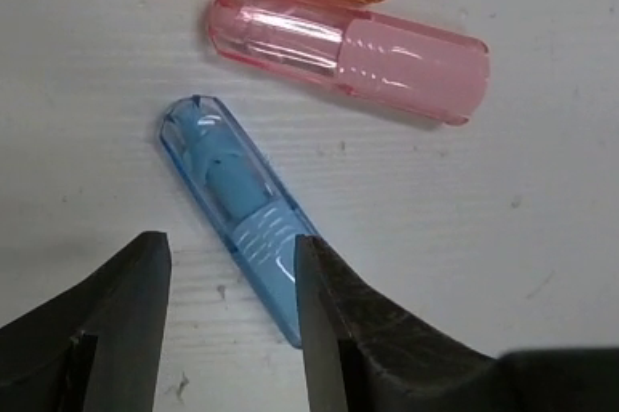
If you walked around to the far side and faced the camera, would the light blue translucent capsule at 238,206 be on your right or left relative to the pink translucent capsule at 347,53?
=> right
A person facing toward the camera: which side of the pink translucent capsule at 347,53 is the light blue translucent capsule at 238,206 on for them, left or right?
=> right
